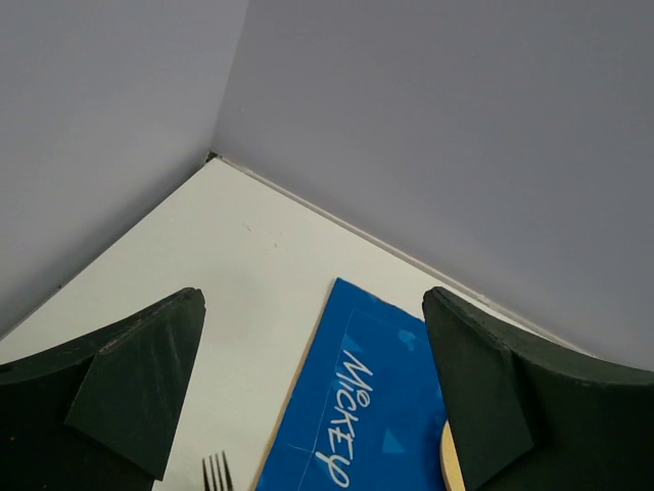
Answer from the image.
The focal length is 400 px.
**Question:** The fork near (215, 467) within 0.7 meters of the fingers' ends?
A. Yes
B. No
**Answer:** A. Yes

**Question:** Tell the distance of the fingers tips to the blue placemat near (364, 418).
A. 0.051 meters
B. 0.199 meters
C. 0.101 meters
D. 0.393 meters
**Answer:** D. 0.393 meters

